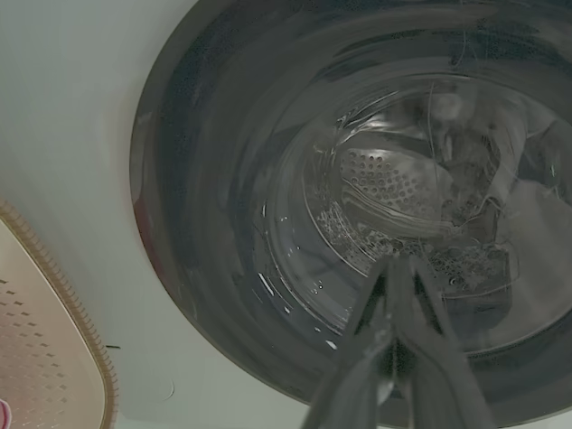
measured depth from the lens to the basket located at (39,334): 0.459 m
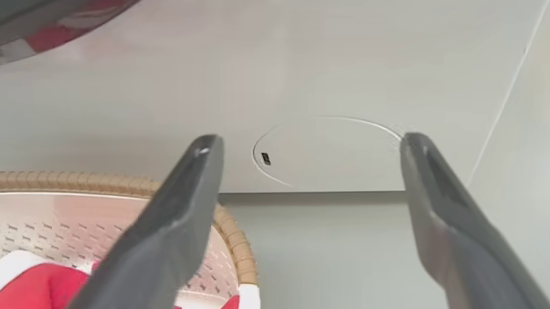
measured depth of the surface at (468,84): 0.261 m
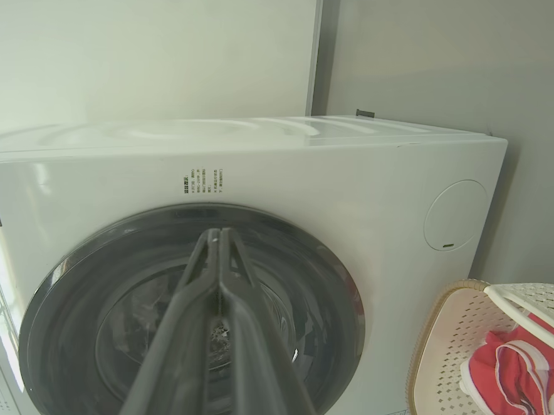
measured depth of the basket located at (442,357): 0.475 m
